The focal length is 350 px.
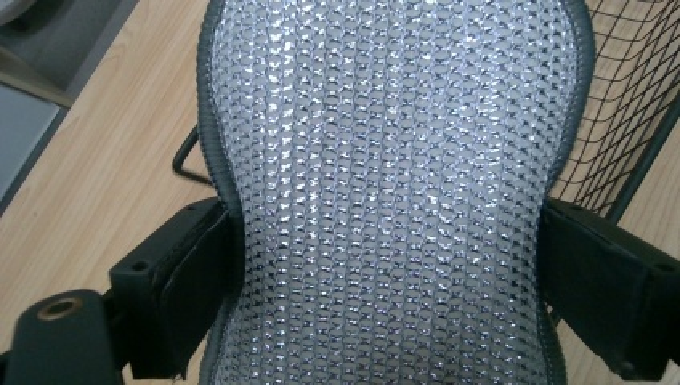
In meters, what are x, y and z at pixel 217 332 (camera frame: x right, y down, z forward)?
(-0.029, 0.033, 0.082)

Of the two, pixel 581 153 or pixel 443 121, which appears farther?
pixel 581 153

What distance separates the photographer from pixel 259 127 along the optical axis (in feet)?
0.250

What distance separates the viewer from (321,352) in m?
0.080

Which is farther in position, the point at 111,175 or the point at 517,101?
the point at 111,175

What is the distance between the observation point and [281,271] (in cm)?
7.9

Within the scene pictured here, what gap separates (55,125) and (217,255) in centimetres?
140.4

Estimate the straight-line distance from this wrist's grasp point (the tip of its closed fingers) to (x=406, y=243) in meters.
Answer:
0.035

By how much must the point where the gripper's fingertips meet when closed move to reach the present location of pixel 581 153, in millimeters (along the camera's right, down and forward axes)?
(129, -29, 86)

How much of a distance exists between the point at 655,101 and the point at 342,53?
0.212 m

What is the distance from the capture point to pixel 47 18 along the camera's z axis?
140.1 centimetres

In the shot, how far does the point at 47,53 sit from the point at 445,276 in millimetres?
1791

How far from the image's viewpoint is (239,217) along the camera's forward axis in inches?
3.17

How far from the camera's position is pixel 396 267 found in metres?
0.078

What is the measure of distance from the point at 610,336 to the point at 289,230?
0.222ft

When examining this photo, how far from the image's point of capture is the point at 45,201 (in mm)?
329

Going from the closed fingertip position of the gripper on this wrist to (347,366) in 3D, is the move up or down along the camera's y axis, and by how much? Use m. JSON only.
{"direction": "down", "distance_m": 0.034}

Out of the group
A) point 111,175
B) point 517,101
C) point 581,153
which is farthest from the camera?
point 111,175

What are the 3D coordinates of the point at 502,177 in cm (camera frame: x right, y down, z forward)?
(3.6, -0.3, 7.7)

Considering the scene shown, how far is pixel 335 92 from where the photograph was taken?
75mm

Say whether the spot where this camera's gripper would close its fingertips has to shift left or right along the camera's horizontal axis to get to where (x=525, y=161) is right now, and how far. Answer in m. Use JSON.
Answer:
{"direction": "right", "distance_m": 0.031}

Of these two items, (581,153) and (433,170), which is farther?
(581,153)

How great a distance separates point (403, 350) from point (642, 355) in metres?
0.044

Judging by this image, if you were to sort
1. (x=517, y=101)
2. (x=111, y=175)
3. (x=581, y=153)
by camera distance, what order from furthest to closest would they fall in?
(x=111, y=175) → (x=581, y=153) → (x=517, y=101)

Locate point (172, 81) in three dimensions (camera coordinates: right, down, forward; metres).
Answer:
(-0.148, -0.099, 0.308)

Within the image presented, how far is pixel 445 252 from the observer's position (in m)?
0.078
